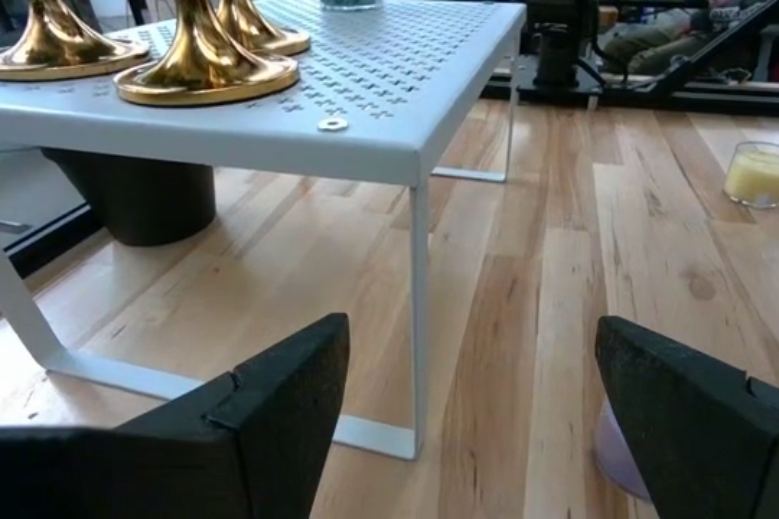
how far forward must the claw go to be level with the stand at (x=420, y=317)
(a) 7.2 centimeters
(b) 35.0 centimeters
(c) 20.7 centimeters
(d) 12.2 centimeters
(a) 7.2 centimeters
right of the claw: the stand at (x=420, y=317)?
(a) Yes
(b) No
(b) No
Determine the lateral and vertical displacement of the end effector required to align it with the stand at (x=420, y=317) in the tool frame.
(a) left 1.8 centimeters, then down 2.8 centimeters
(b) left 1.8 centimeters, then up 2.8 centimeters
(a) left 1.8 centimeters, then down 2.8 centimeters
